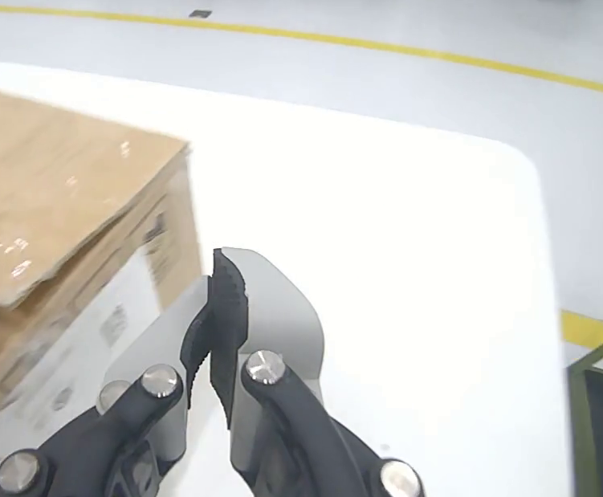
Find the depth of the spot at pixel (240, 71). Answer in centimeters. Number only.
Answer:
185.7
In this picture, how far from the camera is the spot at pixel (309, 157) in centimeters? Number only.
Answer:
45.9
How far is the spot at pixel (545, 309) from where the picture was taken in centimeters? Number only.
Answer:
36.2
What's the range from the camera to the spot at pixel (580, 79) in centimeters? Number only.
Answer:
212.4
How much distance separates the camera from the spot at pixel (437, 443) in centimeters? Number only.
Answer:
27.3
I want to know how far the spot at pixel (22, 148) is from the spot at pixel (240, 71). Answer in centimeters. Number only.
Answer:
185.9
